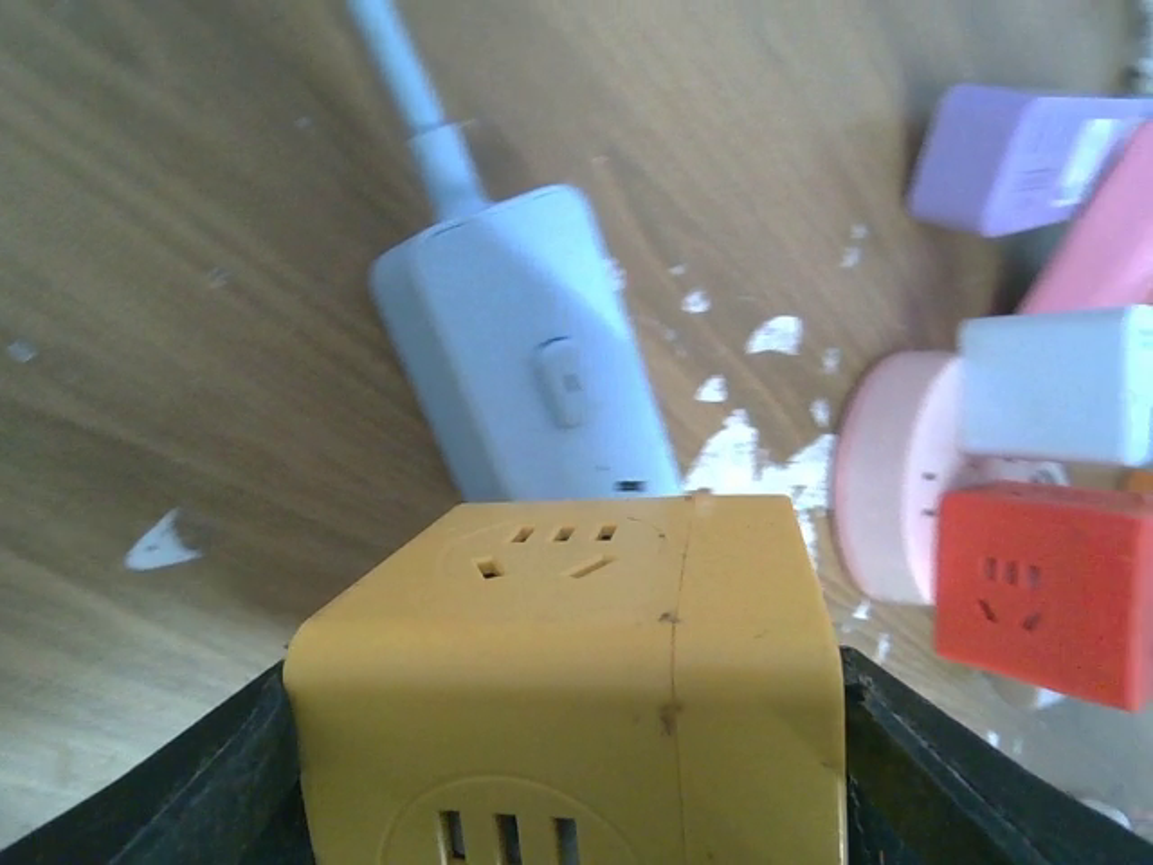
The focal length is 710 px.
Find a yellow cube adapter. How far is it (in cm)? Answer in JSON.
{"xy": [562, 683], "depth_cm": 6.8}
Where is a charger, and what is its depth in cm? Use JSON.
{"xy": [498, 301], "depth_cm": 13.7}
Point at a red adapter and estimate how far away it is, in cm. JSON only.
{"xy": [1042, 566], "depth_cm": 21.9}
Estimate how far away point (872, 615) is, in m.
0.279
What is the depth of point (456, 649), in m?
0.071
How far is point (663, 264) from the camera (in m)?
0.200
